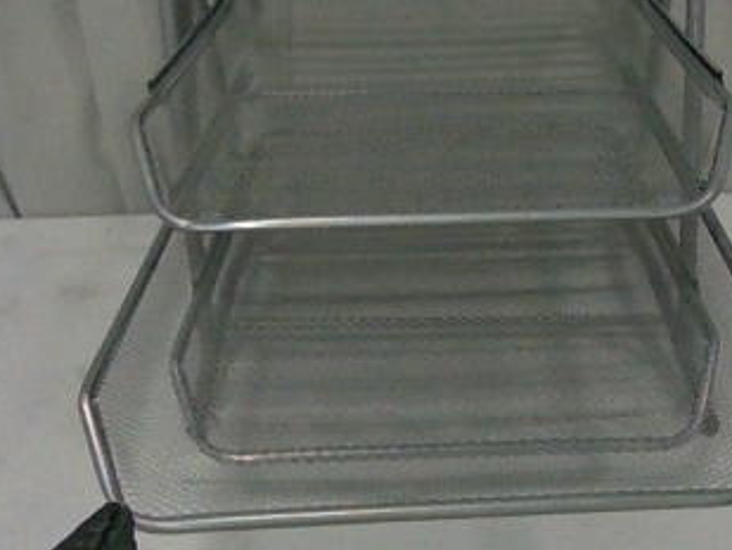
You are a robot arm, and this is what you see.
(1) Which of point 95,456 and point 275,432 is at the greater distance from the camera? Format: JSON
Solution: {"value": "point 275,432"}
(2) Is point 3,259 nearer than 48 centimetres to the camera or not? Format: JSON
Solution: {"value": false}
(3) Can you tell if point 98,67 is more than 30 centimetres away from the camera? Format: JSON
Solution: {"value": true}
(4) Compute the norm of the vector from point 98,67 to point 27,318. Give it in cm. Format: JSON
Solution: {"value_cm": 18.9}
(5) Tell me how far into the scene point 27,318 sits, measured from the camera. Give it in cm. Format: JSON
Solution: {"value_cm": 65.1}
